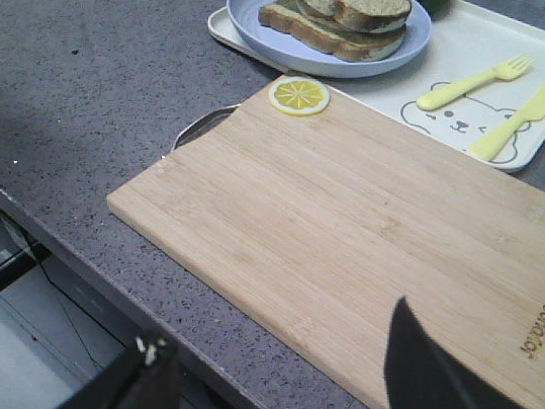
how much to move the arm left or right and up or down so it lines up with the plate seen at [334, 67]
Options: left: 5.7 centimetres, down: 4.4 centimetres | left: 5.7 centimetres, up: 4.4 centimetres | right: 5.7 centimetres, down: 4.4 centimetres | right: 5.7 centimetres, up: 4.4 centimetres
right: 5.7 centimetres, up: 4.4 centimetres

Advance the TCP 70 centimetres along its approach direction: would it remain short of the plate seen at [334, 67]?
Options: No | Yes
No

